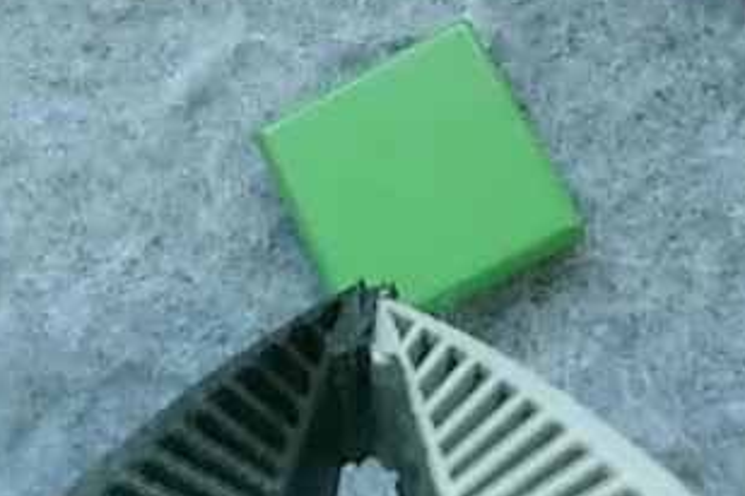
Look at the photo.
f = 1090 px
The estimated width of the green square at x=423, y=167 is 0.035 meters.
In this image, the depth of the green square at x=423, y=167 is roughly 0.151 meters.
